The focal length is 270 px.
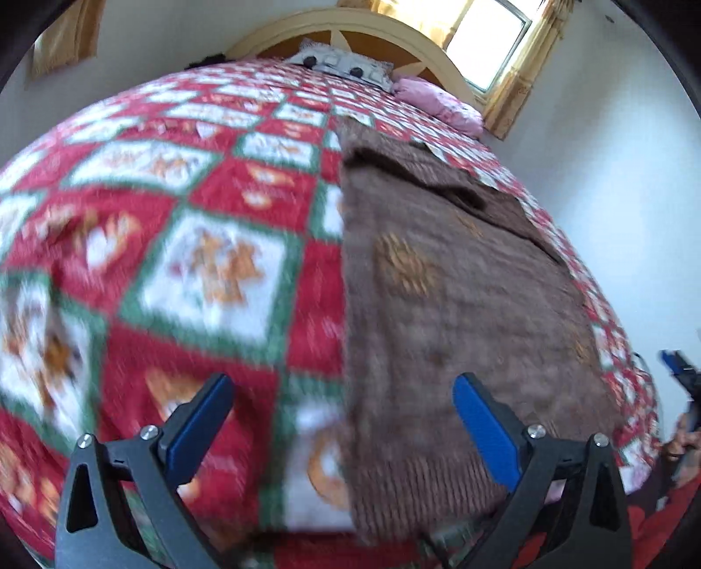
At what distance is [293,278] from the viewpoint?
6.01 inches

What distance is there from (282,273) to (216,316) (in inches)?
1.85

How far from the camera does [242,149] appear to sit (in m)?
0.228

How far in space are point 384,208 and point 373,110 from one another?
62.9cm

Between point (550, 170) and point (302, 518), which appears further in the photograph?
point (550, 170)

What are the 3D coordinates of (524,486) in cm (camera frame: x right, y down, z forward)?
(4.5, 4.6, 4.2)

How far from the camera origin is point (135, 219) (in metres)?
0.133

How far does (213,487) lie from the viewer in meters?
0.083

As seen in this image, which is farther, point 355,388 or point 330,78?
point 330,78

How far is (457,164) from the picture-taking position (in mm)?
517

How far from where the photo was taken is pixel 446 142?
2.312 ft

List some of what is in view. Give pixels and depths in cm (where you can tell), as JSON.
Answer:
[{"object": "brown knit garment", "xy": [460, 315], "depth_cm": 18.4}, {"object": "pink pillow", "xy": [443, 107], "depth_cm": 115.7}, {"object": "bed", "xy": [438, 66]}, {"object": "grey patterned pillow", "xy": [346, 66]}]

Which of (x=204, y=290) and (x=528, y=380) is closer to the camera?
(x=204, y=290)

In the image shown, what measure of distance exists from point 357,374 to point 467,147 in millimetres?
1089

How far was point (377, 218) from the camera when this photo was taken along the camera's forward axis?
0.216 metres

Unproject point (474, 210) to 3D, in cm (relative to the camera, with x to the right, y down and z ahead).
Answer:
(18.8, -12.5, 33.4)

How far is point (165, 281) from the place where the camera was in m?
0.121

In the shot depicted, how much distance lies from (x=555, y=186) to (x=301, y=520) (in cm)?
251.7
